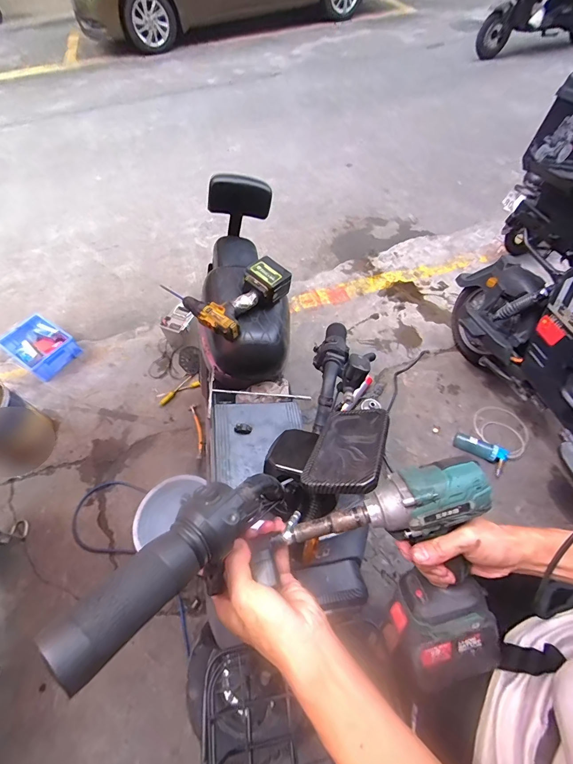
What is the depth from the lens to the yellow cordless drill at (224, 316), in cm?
97.5
